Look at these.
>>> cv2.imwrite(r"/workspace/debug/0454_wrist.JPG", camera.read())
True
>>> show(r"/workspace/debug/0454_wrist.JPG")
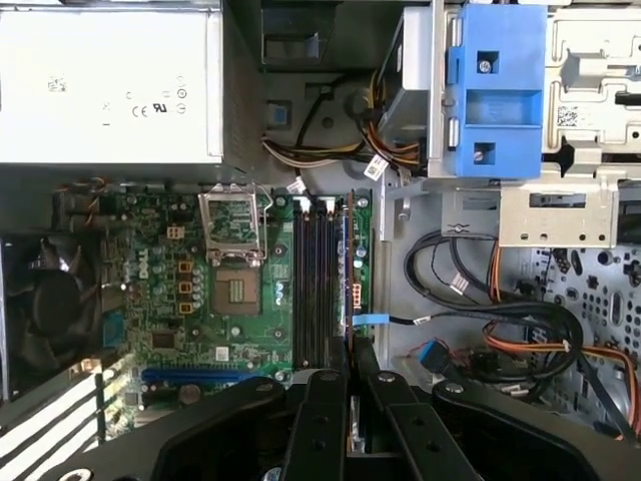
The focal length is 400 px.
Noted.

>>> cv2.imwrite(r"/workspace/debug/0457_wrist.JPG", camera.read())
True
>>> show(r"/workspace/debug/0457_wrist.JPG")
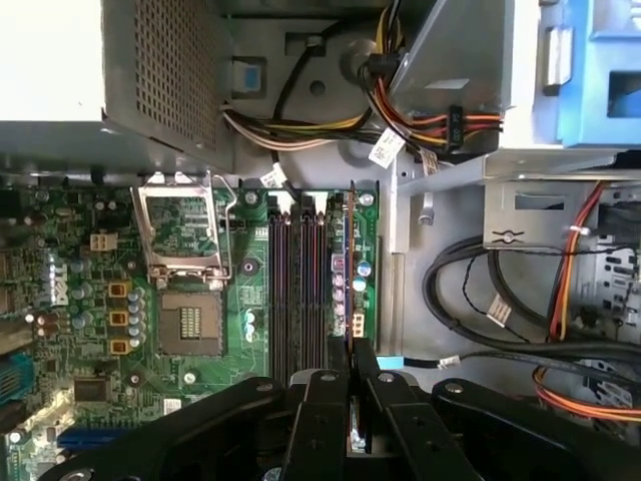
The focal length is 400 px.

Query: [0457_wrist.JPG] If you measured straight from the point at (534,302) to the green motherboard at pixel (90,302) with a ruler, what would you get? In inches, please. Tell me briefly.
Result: About 11.3 inches apart.
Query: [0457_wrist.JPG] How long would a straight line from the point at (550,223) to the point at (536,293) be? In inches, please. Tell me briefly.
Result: Straight line: 2.9 inches.
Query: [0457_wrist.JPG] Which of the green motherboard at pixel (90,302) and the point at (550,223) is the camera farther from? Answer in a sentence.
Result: I think the green motherboard at pixel (90,302).
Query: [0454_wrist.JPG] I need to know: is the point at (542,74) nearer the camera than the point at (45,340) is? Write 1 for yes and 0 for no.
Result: 1
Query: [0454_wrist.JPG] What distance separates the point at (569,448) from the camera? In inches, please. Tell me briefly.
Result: Somewhere near 3.2 inches.
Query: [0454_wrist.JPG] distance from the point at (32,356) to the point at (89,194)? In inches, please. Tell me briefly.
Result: Estimated: 5.1 inches.
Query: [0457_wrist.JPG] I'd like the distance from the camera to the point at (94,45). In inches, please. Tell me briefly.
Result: Estimated at 4.1 inches.
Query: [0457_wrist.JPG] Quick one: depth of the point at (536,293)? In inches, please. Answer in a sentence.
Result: The camera is 10.2 inches from the point at (536,293).
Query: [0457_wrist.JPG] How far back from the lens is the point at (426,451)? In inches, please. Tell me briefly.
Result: 3.1 inches, roughly.
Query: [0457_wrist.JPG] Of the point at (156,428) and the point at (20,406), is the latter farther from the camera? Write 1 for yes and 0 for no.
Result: 1
